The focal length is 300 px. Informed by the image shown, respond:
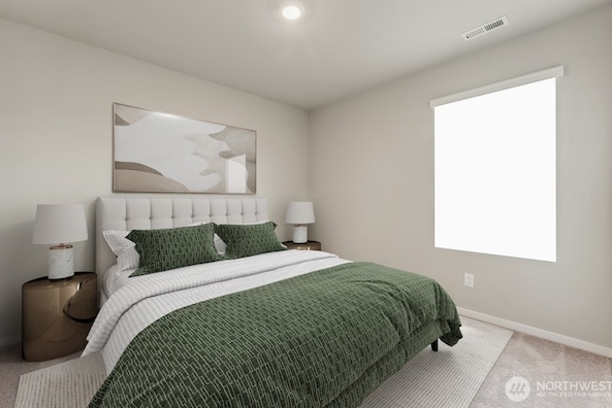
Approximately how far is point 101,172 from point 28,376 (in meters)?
1.60

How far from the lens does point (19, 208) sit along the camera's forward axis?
2.29 m

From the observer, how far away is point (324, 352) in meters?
1.32

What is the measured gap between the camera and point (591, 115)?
2.22m

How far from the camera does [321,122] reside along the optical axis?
427 centimetres

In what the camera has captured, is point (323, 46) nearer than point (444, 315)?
No

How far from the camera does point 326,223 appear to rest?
13.8ft

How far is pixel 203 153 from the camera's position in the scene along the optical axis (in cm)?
330

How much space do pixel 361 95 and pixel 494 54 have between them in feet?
4.80

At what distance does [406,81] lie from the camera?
330cm

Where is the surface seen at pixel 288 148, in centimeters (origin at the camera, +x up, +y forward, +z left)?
(79, 420, 26)

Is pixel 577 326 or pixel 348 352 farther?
pixel 577 326

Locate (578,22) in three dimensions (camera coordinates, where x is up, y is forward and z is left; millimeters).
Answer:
(1387, 2260, -2068)

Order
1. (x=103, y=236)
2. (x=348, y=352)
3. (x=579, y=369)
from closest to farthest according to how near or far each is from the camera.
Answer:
1. (x=348, y=352)
2. (x=579, y=369)
3. (x=103, y=236)

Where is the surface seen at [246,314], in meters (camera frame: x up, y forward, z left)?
(-0.54, 1.45, 0.29)

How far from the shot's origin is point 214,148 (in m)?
3.39

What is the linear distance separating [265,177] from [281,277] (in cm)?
202

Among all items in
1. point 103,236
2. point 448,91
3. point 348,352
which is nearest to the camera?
point 348,352

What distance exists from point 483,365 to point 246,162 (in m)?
3.03

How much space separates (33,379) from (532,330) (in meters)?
3.67

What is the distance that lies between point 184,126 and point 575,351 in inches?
156

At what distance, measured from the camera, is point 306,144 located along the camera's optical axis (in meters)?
4.45

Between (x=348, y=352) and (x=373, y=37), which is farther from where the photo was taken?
(x=373, y=37)
